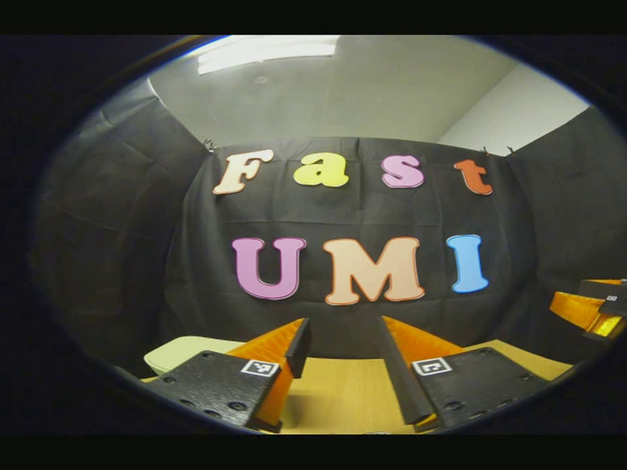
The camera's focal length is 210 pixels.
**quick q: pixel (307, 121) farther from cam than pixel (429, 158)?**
yes

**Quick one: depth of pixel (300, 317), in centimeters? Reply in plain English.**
Roughly 68.4 cm.

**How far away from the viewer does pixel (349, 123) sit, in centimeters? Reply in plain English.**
It's about 224.5 cm away.

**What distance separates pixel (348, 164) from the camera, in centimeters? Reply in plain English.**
Close to 85.1 cm.

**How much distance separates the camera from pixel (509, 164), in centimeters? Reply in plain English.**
About 53.5 cm from the camera.

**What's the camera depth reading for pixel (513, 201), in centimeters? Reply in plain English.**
Estimated at 51.4 cm.

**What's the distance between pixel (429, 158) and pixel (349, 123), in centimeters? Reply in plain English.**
Around 190.6 cm.

